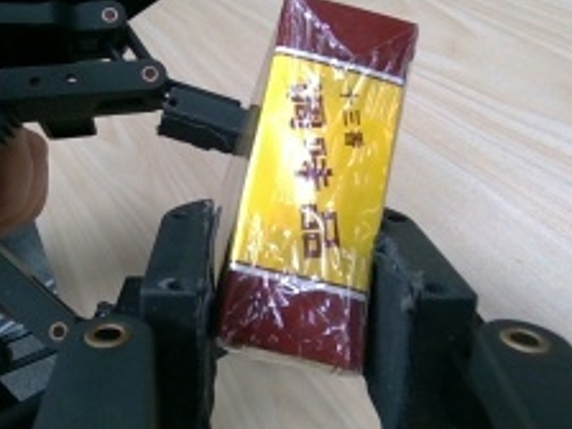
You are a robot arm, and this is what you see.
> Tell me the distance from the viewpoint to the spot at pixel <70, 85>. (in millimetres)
approx. 158 mm
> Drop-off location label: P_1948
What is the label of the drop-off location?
The drop-off location is labelled P_1948.
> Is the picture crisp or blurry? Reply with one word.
Blurry
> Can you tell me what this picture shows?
A dark red and yellow box in shiny clear wrap is held between black gripper jaws above a light wood-grain surface, with another black gripper-like device touching it from the left.
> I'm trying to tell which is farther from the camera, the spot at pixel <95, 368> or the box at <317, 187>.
the box at <317, 187>
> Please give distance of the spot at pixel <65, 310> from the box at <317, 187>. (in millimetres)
approx. 89 mm
